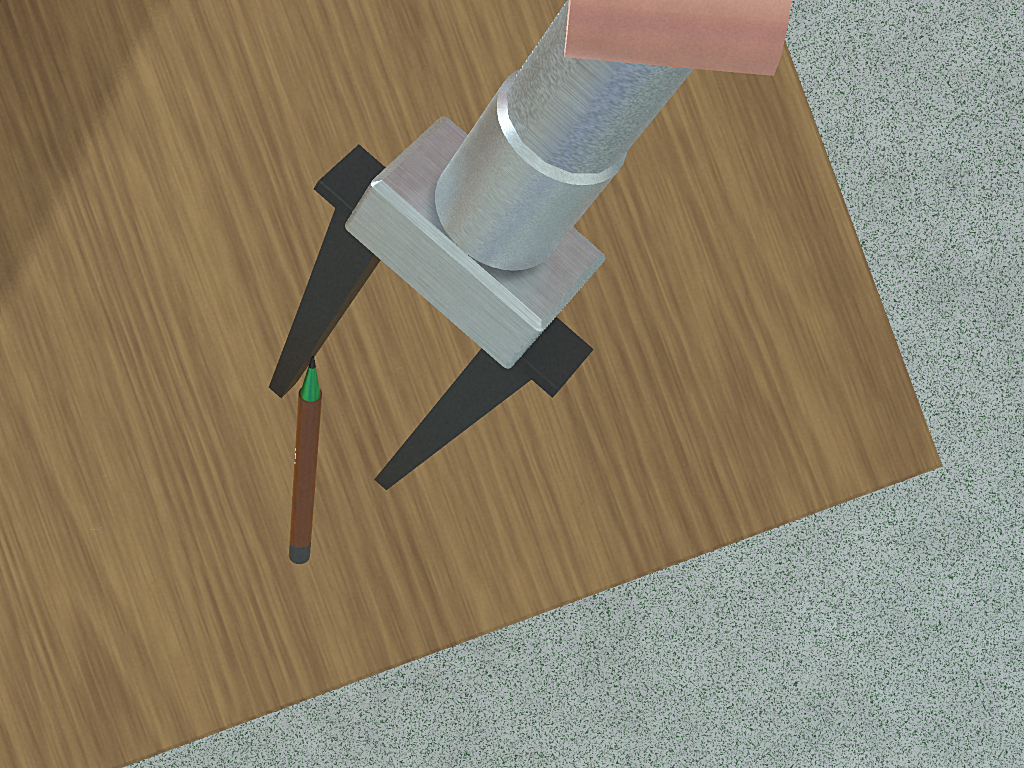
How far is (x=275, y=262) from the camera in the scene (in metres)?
0.862

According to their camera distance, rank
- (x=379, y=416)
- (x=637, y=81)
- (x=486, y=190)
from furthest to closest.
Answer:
(x=379, y=416) > (x=486, y=190) > (x=637, y=81)

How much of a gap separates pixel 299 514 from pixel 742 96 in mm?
292

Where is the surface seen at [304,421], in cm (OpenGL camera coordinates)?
(-8.2, -1.5, -72.0)

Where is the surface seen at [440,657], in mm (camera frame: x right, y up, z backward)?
(-66, -254, -1693)

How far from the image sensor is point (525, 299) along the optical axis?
583mm

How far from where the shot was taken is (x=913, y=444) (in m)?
0.861

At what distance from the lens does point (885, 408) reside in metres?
0.861

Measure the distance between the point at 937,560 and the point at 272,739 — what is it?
64.0 centimetres

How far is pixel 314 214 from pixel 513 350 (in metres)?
0.292

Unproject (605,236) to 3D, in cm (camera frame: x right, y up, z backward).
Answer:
(4.4, 7.0, -86.2)

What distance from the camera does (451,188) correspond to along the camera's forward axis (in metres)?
0.572

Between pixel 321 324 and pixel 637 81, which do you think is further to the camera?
pixel 321 324

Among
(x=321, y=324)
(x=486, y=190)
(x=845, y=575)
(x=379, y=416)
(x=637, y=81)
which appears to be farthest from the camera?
(x=845, y=575)

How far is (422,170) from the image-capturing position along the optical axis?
59.1 cm

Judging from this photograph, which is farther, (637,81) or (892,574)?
(892,574)

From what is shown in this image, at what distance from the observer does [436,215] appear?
0.585 meters

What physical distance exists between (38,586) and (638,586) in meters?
0.907

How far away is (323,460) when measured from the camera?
2.823 feet

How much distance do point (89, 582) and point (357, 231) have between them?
1.087ft

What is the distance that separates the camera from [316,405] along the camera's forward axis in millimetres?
713

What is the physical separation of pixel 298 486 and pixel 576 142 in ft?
0.891

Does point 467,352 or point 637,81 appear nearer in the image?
point 637,81
